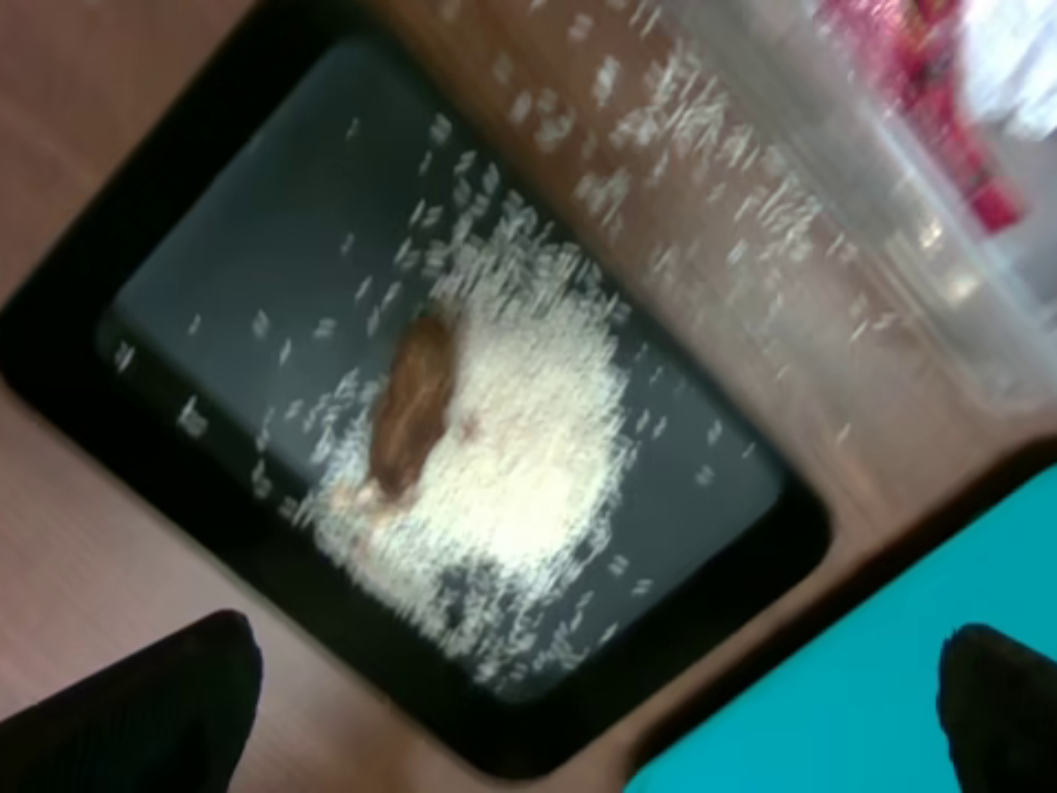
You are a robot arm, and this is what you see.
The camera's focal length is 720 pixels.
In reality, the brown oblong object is 2.5 centimetres wide.
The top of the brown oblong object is 2.9 centimetres above the work surface.
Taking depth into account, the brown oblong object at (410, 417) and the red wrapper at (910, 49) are 21.0 centimetres apart.
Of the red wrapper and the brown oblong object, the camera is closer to the red wrapper.
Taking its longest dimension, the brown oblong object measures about 7.0 centimetres.
